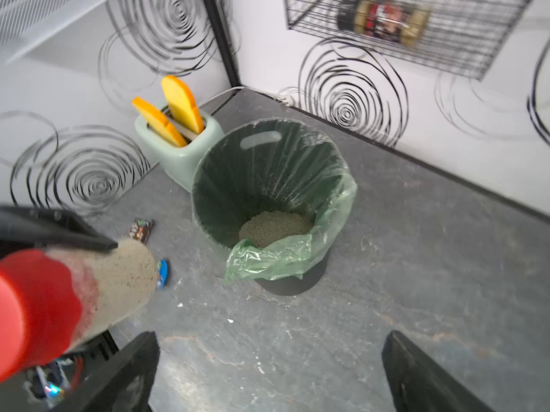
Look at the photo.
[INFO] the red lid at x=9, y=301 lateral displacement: Left by 13.8 cm.
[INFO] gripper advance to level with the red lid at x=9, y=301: 2.6 cm.
